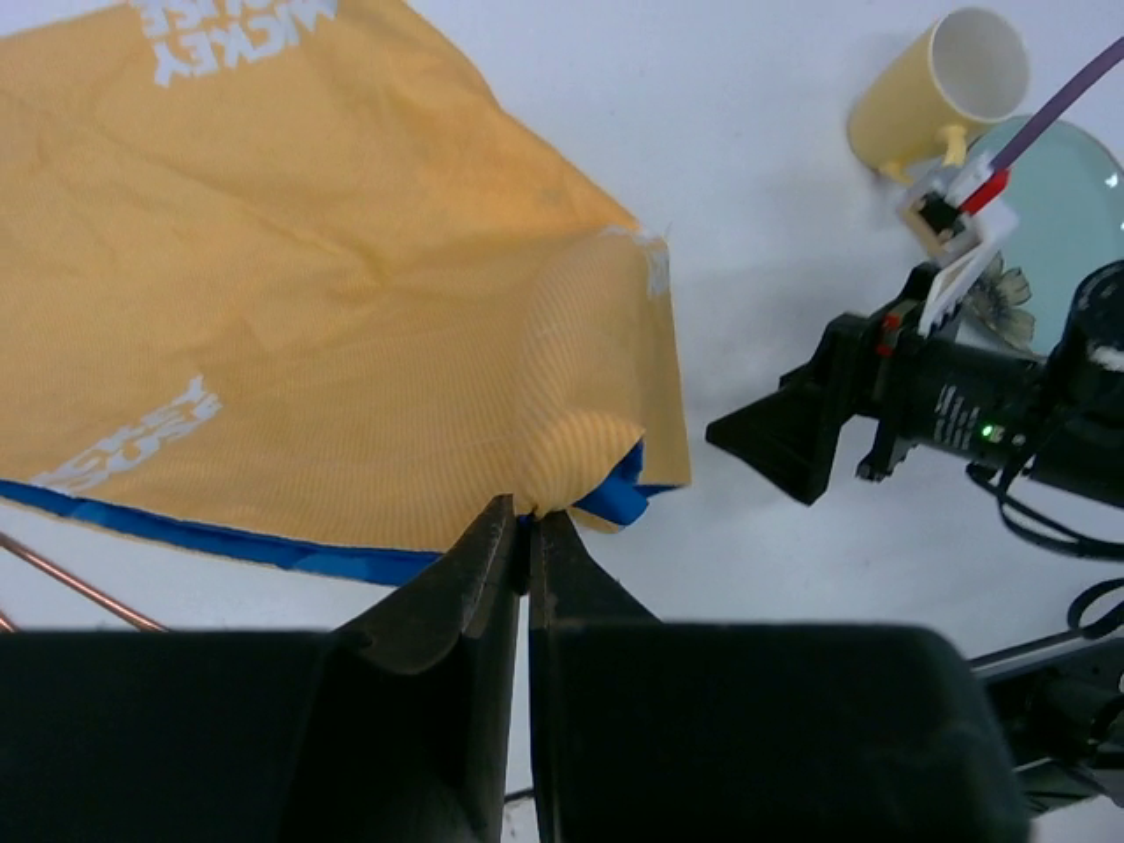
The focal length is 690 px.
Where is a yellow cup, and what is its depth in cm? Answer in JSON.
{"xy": [958, 83], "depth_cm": 48.2}
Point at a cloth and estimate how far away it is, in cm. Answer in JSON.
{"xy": [322, 308], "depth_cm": 39.6}
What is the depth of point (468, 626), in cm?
7.9
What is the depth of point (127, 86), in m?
0.40
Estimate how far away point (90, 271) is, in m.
0.39
